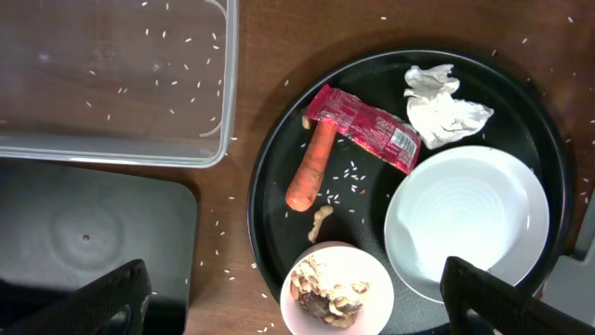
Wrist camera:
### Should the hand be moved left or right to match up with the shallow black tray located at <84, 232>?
I'd say left.

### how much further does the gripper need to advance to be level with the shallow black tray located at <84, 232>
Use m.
0.208 m along the approach axis.

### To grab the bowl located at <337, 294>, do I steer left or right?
Hmm, right.

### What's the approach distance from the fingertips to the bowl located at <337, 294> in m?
Looks like 0.171 m.

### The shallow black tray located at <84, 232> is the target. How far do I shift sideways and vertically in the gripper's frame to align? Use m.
You'd move 0.249 m to the left and 0.147 m down.

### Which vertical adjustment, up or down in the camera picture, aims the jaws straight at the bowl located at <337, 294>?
Down, in its own frame.

